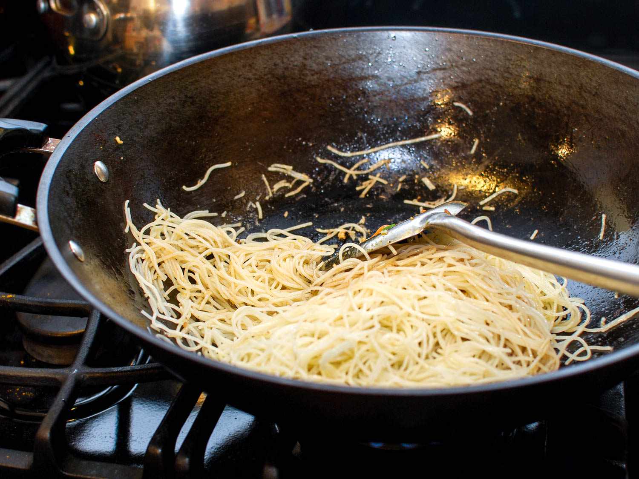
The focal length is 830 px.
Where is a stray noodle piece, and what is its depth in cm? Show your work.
Pixel: (384, 147)
Endpoints: (329, 150), (441, 135)
Size in pixels = √((441 − 329)² + (150 − 135)²) = 113 px
Real size ≈ 7.0 cm
Depth = focal length × real size / size in pixels = 830 × 7.0 / 113 = 51.4 cm
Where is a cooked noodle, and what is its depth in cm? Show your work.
Pixel: (351, 307)
Endpoints: (137, 278), (585, 342)
Size in pixels = √((585 − 137)² + (342 − 278)²) = 453 px
Real size ≈ 22.1 cm
Depth = focal length × real size / size in pixels = 830 × 22.1 / 453 = 40.5 cm
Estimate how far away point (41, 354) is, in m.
0.422
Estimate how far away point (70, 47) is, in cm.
53.5
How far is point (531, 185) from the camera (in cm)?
48.7
